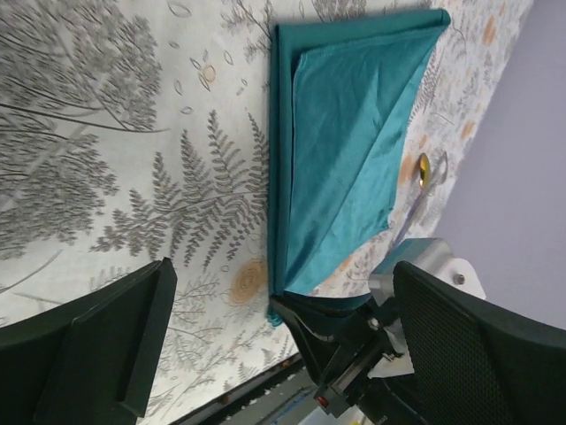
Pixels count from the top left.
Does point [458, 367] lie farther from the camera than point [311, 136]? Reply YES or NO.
NO
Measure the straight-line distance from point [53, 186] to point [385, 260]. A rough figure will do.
about 6 inches
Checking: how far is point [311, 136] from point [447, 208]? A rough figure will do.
about 27 inches
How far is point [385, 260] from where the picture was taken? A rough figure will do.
about 8 inches
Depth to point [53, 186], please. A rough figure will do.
about 6 inches
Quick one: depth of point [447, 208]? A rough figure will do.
about 34 inches
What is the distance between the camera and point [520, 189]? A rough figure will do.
about 31 inches
